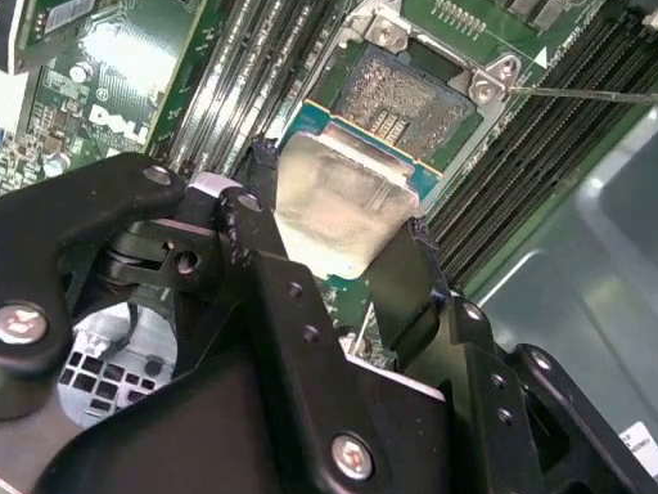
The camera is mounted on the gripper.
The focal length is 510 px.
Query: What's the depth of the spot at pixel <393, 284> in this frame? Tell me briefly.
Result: Looks like 144 millimeters.
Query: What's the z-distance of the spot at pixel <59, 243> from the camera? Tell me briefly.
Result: The spot at pixel <59, 243> sits about 73 millimeters away.
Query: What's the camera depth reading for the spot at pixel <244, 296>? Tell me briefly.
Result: Roughly 88 millimeters.
